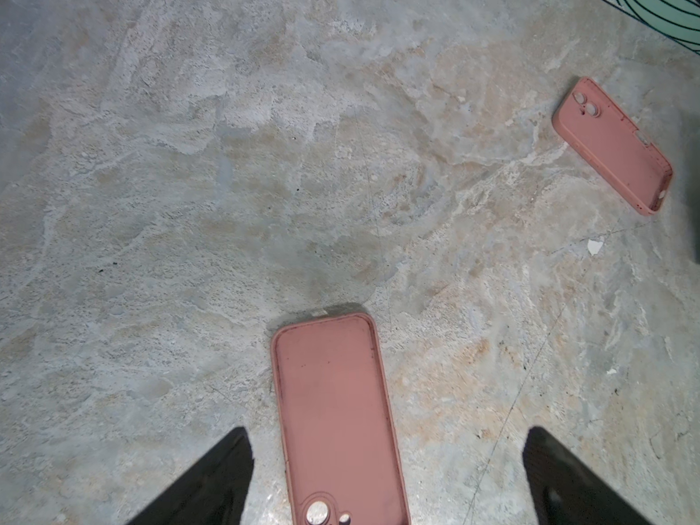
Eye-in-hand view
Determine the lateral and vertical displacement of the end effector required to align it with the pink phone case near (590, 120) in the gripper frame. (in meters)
right: 0.229 m / up: 0.076 m

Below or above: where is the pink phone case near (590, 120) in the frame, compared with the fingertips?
above

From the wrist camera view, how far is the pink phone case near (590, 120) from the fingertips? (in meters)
0.383 m

